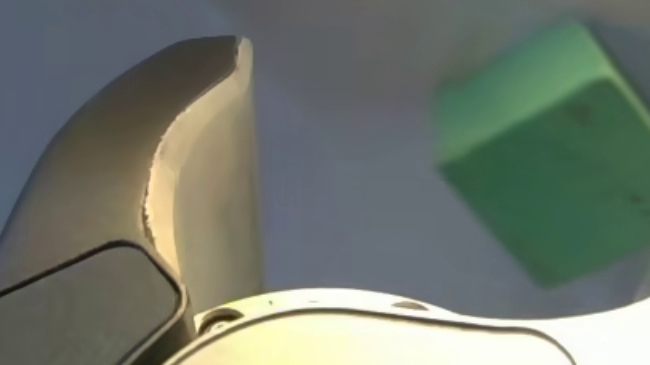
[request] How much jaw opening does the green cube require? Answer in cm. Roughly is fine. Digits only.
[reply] 4
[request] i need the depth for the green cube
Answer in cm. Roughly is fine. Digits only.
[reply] 14
